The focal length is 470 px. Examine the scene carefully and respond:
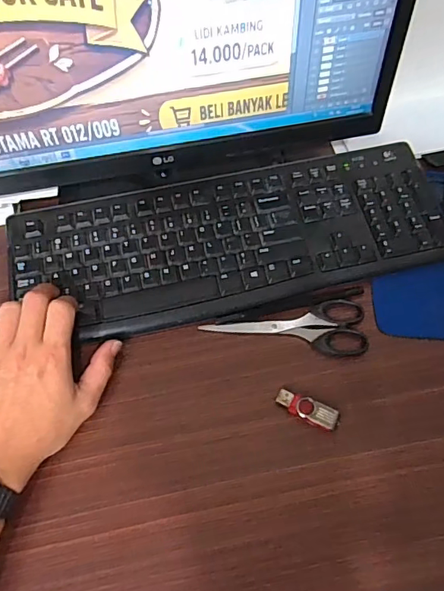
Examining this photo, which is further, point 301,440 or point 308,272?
point 308,272

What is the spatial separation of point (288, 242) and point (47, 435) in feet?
0.914

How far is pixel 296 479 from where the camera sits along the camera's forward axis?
14.96 inches

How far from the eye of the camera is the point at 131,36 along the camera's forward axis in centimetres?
35.6

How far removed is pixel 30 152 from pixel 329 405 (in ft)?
1.131

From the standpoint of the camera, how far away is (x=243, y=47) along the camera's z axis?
38.0cm

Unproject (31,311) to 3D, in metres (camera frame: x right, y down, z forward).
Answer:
(-0.153, 0.013, 0.380)

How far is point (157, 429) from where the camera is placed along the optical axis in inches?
15.98

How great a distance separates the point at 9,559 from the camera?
1.153 feet

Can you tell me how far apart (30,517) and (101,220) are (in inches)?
10.84

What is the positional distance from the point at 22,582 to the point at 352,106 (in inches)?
18.96

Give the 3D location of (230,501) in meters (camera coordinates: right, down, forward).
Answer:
(0.007, 0.163, 0.375)

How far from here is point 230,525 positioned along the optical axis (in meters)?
0.366

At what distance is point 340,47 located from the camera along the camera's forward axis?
15.55 inches

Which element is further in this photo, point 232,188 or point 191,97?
point 232,188

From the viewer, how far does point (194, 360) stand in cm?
43.4

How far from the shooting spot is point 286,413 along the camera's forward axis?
1.336ft

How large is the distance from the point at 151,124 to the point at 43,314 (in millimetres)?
190

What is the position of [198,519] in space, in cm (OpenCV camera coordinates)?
(-1.8, 17.4, 36.9)

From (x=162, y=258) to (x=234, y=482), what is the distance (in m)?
0.215

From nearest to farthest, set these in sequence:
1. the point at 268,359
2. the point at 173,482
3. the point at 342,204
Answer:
the point at 173,482 → the point at 268,359 → the point at 342,204

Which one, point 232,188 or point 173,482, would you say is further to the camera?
point 232,188

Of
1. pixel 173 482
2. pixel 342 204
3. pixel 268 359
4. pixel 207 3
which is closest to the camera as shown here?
pixel 207 3
